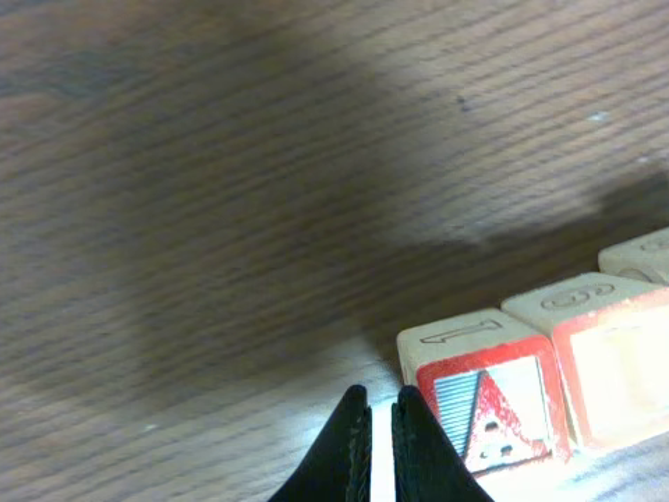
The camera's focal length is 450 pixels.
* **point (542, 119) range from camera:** 11.8 centimetres
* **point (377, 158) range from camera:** 11.8 centimetres
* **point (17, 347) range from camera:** 12.1 centimetres
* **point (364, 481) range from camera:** 8.6 centimetres
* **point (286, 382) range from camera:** 12.2 centimetres
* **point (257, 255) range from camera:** 12.0 centimetres
